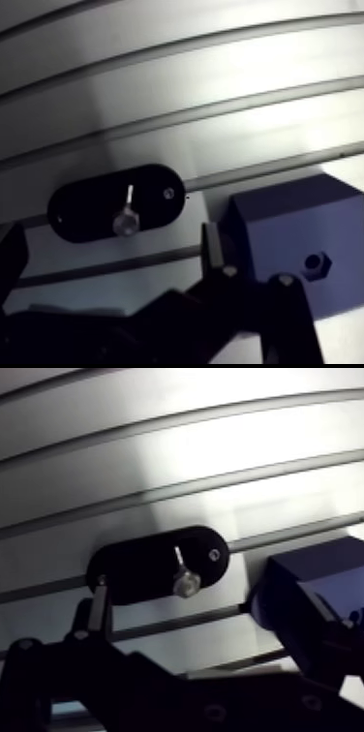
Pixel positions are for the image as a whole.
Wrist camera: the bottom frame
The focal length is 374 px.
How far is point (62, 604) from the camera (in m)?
0.281
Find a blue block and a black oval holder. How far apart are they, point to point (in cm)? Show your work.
Blue block: at (333, 586), depth ~ 20.2 cm
Black oval holder: at (135, 573), depth ~ 26.1 cm
Difference across the image ~ 12.0 cm
Depth difference = 26.1 - 20.2 = 5.9 cm
Distance = sqrt(difference across the image**2 + depth difference**2) = sqrt(12.0**2 + 5.9**2) = 13.4 cm
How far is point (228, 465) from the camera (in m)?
0.255
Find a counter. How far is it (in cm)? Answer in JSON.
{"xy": [18, 494], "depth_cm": 26.3}
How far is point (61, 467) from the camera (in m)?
0.259
